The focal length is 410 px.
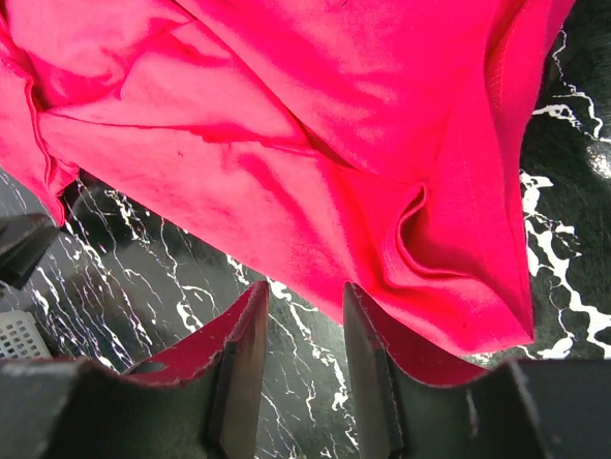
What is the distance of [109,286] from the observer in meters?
0.453

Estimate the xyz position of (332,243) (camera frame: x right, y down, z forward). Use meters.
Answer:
(0.016, 0.008, 0.240)

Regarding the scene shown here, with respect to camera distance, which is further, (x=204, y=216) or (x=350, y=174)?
(x=204, y=216)

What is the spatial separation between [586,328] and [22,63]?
44.9 cm

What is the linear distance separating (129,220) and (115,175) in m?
0.073

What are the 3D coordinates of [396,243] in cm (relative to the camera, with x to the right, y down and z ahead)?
(4.8, 0.7, 21.5)

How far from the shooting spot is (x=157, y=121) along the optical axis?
0.286 metres

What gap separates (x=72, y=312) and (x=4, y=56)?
320 mm

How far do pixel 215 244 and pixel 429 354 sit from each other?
23.2cm

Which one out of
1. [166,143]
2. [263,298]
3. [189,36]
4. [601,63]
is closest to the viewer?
[263,298]

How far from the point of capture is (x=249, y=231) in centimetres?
27.4

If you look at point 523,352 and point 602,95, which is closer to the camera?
point 602,95

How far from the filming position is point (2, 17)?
1.090 feet

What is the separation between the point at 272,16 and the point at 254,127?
0.209 feet

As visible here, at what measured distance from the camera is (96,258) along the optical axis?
0.448m

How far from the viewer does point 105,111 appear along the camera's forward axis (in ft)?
0.989

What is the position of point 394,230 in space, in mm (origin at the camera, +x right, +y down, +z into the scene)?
(48, 0, 217)

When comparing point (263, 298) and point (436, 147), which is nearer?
point (263, 298)

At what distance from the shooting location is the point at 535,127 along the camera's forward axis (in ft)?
0.622

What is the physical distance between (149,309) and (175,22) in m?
0.284

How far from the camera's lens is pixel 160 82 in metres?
0.267

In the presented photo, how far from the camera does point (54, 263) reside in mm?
508

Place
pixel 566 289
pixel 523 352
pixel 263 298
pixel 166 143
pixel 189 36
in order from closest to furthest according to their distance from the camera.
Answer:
pixel 263 298, pixel 566 289, pixel 523 352, pixel 189 36, pixel 166 143
